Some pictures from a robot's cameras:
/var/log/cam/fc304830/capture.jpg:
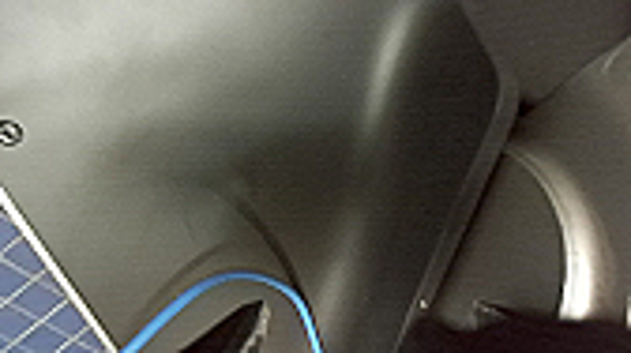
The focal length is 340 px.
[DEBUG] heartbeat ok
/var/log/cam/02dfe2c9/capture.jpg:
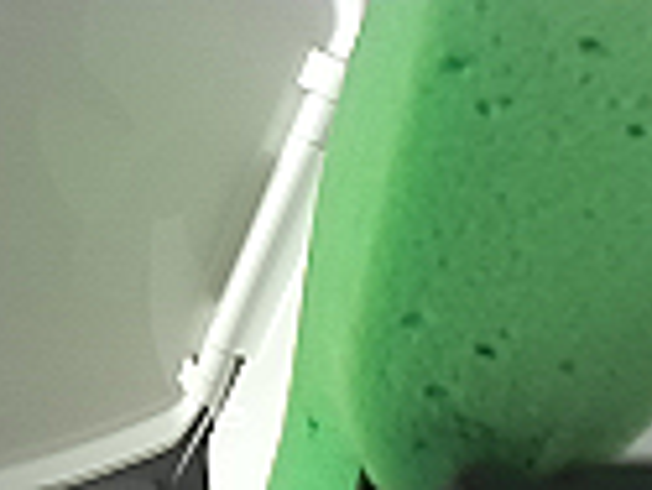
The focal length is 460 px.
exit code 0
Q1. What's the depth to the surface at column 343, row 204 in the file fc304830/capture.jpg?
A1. Approximately 6.6 in

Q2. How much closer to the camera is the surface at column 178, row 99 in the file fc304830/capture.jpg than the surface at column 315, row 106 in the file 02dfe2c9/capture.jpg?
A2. 3.9 in

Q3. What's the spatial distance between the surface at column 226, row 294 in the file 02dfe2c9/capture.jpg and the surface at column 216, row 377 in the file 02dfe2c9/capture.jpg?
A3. Approximately 2.1 in

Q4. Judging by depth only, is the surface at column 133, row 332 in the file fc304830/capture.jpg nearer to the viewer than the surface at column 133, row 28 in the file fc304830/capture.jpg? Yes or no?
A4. No

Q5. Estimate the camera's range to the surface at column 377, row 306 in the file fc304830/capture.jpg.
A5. Approximately 6.6 in

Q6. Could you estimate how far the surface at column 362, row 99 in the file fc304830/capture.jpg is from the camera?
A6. Approximately 6.2 in

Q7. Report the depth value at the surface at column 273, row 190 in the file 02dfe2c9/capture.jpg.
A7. Approximately 9.8 in

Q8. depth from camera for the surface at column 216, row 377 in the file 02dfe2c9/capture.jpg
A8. Approximately 11.1 in

